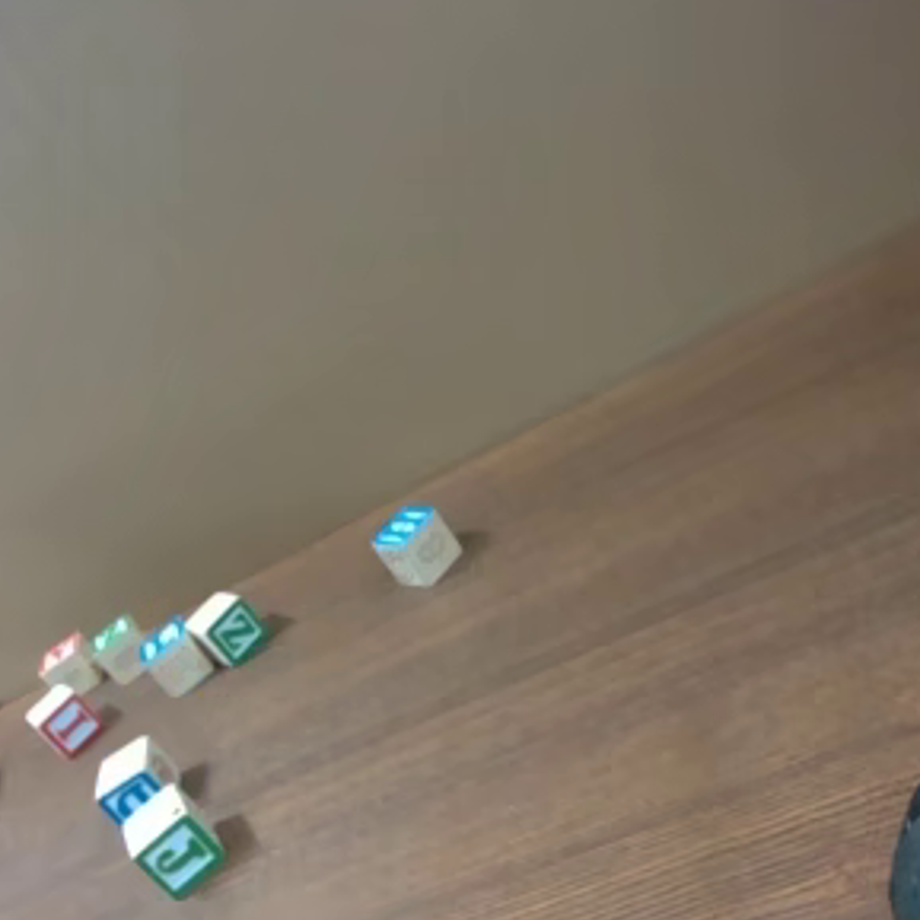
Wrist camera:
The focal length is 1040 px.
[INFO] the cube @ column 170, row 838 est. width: 41 mm.
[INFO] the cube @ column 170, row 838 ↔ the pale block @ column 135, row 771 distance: 63 mm.
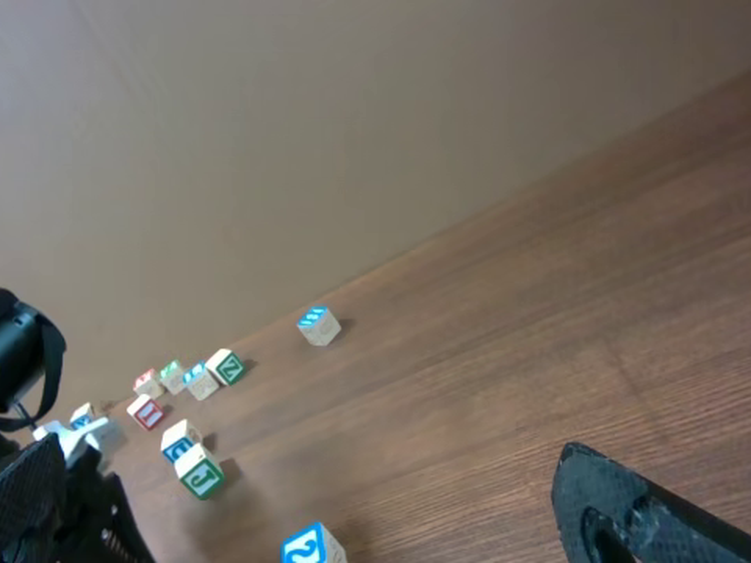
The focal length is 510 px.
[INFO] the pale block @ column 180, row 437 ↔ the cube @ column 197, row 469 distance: 63 mm.
